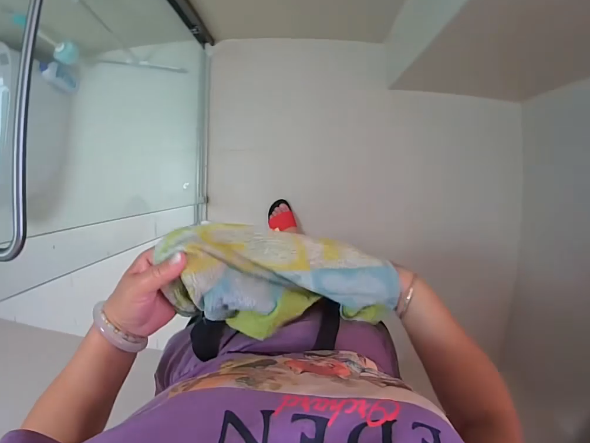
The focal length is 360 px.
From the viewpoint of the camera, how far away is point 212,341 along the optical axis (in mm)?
372

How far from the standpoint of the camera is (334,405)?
7.65 inches

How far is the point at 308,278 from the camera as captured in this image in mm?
374

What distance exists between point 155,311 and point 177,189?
0.904 m

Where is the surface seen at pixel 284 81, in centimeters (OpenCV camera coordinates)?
(-2.2, -47.0, 115.6)

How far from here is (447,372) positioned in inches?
13.61

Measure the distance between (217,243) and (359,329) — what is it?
0.640 ft

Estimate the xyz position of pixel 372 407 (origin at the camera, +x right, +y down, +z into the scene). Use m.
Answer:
(0.051, 0.110, 0.195)

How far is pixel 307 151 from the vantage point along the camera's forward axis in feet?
3.911

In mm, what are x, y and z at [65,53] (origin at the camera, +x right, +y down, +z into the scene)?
(-743, -591, 947)

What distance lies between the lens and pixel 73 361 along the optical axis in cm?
29.7

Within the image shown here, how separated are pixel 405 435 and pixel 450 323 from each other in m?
0.224

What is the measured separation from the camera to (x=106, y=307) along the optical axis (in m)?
0.309

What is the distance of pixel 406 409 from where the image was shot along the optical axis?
0.194 meters

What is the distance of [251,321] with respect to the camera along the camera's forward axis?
34.4 centimetres
